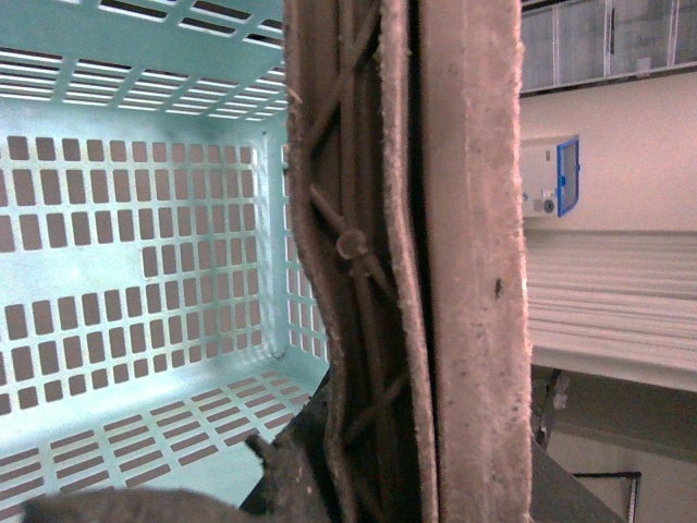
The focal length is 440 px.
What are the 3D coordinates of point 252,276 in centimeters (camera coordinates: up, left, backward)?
(-0.7, 7.9, -35.6)

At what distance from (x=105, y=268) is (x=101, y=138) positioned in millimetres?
85

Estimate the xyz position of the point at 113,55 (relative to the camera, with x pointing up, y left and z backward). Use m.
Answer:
(0.101, 0.111, -0.204)

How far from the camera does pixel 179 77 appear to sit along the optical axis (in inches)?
9.32

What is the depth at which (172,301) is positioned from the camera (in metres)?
0.321

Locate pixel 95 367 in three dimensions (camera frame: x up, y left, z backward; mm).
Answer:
(-69, 174, -296)

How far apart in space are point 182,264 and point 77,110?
0.387ft

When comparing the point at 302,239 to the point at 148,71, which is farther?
the point at 148,71

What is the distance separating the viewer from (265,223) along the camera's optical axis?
1.166ft

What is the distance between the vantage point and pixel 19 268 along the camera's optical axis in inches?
10.31

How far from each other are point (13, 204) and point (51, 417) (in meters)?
0.138

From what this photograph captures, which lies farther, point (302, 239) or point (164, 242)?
point (164, 242)

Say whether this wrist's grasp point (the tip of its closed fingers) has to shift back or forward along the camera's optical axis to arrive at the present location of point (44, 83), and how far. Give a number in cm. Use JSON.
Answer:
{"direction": "forward", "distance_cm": 12.4}

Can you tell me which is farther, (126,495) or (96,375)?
(96,375)

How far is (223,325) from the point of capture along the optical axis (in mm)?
348

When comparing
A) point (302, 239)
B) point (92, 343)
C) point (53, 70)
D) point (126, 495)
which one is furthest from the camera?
point (92, 343)

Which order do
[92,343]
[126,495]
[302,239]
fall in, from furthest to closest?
[92,343] → [302,239] → [126,495]

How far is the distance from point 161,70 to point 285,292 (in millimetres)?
189

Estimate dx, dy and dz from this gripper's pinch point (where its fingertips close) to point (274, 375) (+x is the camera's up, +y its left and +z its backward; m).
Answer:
(-0.067, 0.069, -0.254)

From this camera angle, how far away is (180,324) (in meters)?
0.328

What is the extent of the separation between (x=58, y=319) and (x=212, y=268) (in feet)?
0.348

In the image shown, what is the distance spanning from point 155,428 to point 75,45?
0.757 feet

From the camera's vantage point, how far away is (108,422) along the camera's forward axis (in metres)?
0.294

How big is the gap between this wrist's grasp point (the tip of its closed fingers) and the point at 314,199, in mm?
43

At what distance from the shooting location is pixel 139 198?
0.975 feet

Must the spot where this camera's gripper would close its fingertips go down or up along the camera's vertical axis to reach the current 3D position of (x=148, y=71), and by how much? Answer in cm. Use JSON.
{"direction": "up", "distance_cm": 12.4}

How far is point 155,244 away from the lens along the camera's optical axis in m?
0.308
